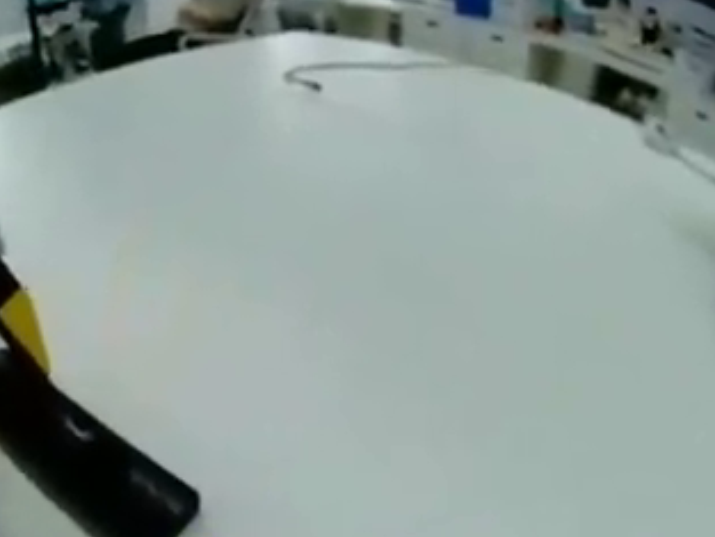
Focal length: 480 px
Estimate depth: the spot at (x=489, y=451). 21 centimetres
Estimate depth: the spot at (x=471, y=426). 22 centimetres
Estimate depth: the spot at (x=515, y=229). 39 centimetres
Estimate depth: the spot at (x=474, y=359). 26 centimetres
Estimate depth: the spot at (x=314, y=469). 19 centimetres
